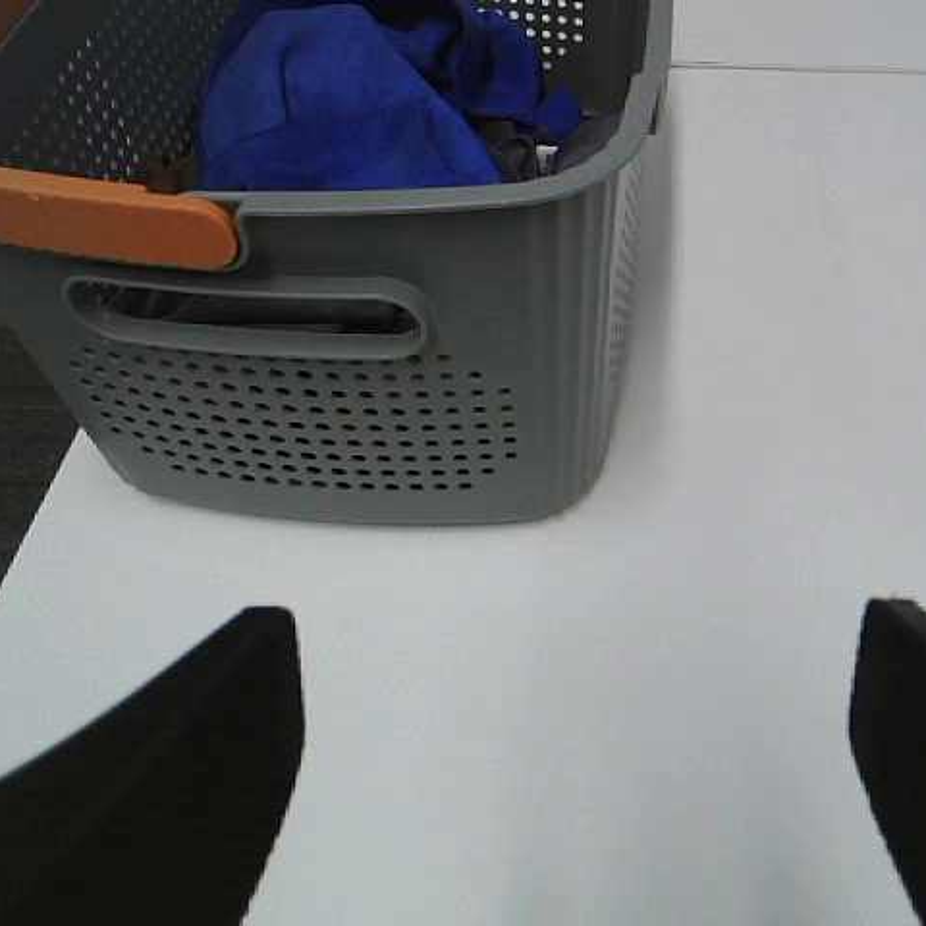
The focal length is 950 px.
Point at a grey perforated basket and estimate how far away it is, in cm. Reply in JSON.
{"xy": [348, 386], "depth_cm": 34.6}
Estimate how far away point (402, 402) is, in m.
0.353
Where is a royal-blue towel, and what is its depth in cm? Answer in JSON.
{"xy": [355, 99], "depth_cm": 50.4}
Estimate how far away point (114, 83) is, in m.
0.457
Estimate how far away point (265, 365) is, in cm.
33.8
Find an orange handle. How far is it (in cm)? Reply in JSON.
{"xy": [97, 213], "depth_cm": 28.2}
